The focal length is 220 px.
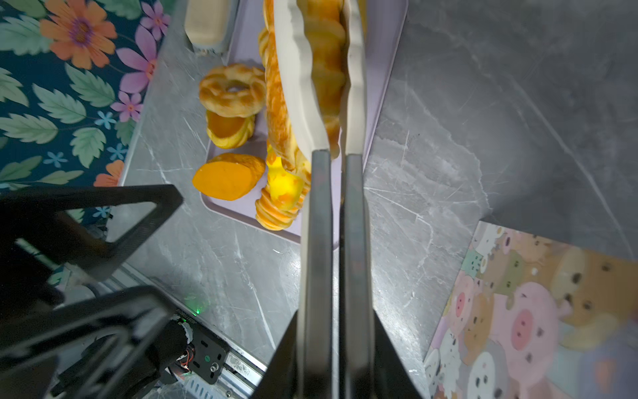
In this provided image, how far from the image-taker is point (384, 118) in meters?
0.330

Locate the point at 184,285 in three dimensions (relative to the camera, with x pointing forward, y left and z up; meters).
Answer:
(0.416, 0.279, -0.162)

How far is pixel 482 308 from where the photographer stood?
22.2 centimetres

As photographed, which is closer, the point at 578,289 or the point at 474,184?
the point at 578,289

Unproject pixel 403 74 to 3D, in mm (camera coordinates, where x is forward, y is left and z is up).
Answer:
(325, -100, 160)

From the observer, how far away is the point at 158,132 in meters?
0.426

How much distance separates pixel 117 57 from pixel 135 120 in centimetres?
11.7

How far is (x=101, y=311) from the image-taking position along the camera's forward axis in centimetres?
7.0

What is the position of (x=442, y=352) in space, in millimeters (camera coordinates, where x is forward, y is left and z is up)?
(282, -136, -189)

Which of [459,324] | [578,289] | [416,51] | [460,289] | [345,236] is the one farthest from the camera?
[416,51]

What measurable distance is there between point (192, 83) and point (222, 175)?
20.2cm

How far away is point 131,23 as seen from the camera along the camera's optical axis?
1.402ft

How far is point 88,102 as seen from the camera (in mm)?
417

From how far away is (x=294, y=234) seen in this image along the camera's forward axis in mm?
362

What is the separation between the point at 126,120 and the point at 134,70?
0.326ft

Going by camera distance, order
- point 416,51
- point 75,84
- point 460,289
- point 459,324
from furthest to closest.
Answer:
point 75,84 → point 416,51 → point 460,289 → point 459,324

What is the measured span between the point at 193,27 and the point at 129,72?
0.714ft

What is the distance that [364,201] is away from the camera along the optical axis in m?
0.080

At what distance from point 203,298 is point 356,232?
0.445 m

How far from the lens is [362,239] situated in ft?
0.245

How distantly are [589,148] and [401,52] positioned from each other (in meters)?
0.263

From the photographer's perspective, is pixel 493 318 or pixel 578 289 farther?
pixel 493 318

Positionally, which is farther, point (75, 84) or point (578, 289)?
point (75, 84)
